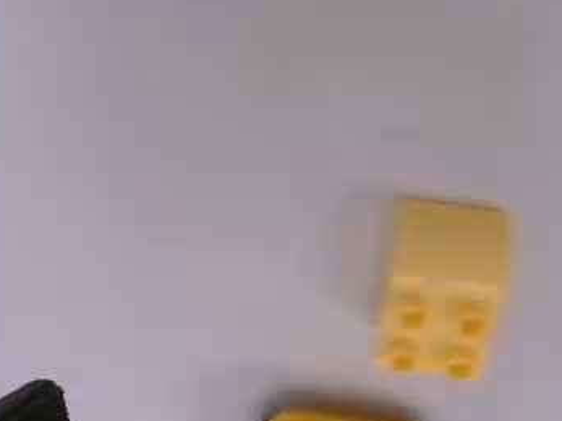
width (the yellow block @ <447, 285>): 3.2 cm.
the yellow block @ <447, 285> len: 4.9 cm.
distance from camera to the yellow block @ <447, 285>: 16.7 cm.
